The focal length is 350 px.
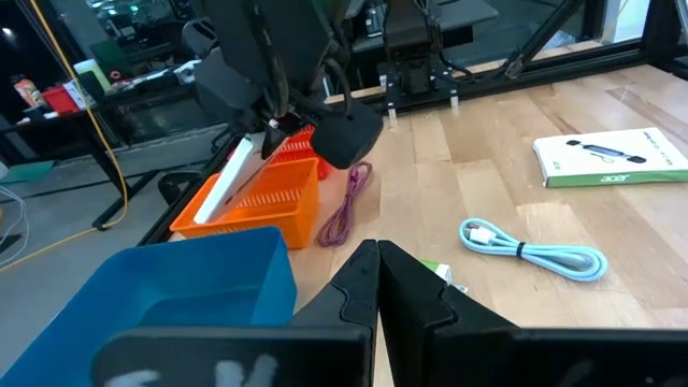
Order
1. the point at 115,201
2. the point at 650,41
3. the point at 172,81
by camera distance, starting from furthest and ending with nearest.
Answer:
the point at 115,201 → the point at 172,81 → the point at 650,41

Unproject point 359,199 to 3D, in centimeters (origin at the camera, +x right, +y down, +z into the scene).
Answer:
(1.6, 0.3, 43.5)

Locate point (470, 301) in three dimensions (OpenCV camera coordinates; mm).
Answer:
(24, 20, 67)

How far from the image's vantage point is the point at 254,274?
0.339 meters

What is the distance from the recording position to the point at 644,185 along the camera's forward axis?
0.332 meters

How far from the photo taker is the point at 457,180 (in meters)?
0.415

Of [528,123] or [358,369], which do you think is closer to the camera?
[358,369]

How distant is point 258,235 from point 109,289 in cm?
15.6

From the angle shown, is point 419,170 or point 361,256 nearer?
point 361,256

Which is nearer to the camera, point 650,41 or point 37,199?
point 650,41

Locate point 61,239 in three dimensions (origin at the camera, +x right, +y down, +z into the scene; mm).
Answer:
(-1989, 294, 2398)

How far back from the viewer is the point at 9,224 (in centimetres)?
287.7

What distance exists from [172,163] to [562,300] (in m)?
3.285

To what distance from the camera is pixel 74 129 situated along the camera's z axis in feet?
7.337

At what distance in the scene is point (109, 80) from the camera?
2024mm

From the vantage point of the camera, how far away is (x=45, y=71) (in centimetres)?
321.0

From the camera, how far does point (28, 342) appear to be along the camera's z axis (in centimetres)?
161.9

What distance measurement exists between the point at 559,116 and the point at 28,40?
4.299m

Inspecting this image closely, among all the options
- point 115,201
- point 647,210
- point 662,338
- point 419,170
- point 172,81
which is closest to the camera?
point 662,338

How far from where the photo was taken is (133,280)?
0.349 metres

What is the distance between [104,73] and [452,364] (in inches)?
98.14

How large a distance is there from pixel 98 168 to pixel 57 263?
163.8cm

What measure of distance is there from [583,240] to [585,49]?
0.474 metres
